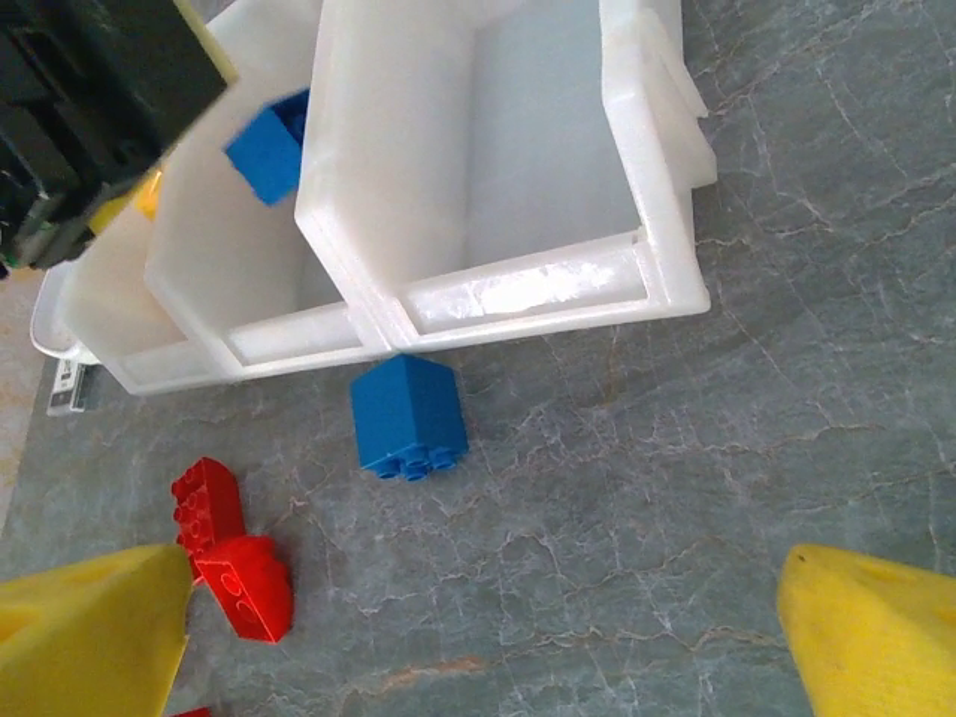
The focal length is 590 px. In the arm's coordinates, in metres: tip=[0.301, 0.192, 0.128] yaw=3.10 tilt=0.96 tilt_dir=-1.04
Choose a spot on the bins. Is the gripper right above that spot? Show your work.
Bins: pixel (523, 292)
Spot straight below the gripper: (711, 556)
Offset right in the image ~ -0.037 m
Offset up in the image ~ 0.083 m
Image right, in the arm's axes = (cos(yaw), sin(yaw)) = (cos(3.10), sin(3.10)) = (-0.999, 0.042)
Image up, in the arm's axes = (-sin(yaw), cos(yaw)) = (-0.042, -0.999)
Move = offset right * image right + offset up * image up = -0.037 * (-0.999, 0.042) + 0.083 * (-0.042, -0.999) = (0.033, -0.084) m
Goal = tip + move = (0.301, 0.192) + (0.033, -0.084) = (0.334, 0.108) m
Length of the move = sqrt(0.033**2 + (-0.084)**2) = 0.090 m
Lined up (within 0.02 m)? 0.090 >= 0.02, so no
